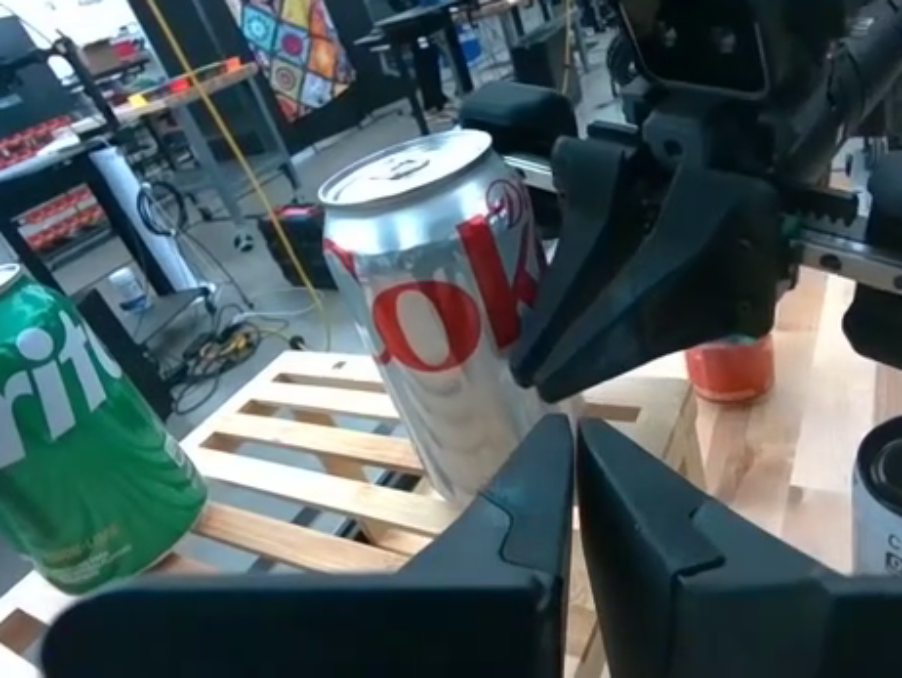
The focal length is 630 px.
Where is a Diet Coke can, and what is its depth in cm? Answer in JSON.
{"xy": [434, 251], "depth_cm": 17.1}
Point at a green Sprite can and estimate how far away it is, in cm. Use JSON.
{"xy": [22, 417], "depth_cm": 20.8}
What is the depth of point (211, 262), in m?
3.670
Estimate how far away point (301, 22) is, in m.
5.312
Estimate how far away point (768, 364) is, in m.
0.469
